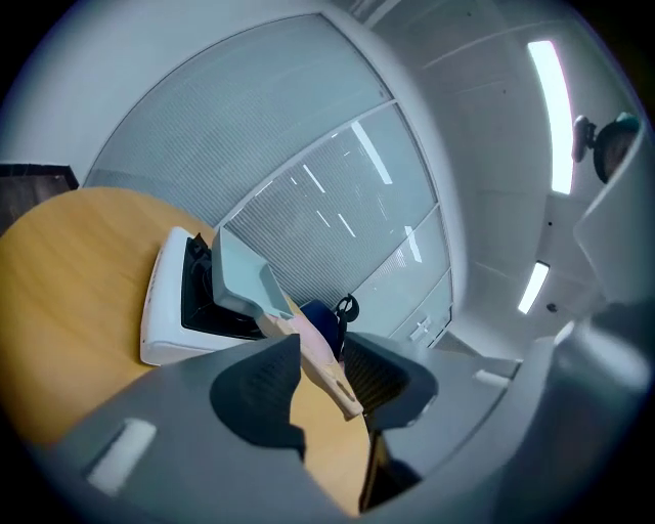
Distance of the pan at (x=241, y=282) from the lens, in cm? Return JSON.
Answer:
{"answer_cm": 27.2}
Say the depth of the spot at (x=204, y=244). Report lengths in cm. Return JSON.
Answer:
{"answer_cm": 26.5}
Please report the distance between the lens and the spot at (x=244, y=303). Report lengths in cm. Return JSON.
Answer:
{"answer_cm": 19.3}
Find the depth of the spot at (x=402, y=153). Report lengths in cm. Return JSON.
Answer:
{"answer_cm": 101.7}
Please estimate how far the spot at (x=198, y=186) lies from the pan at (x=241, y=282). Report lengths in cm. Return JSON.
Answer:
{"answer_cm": 78.0}
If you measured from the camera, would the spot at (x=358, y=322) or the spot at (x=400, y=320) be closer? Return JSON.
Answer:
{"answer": "spot at (x=358, y=322)"}
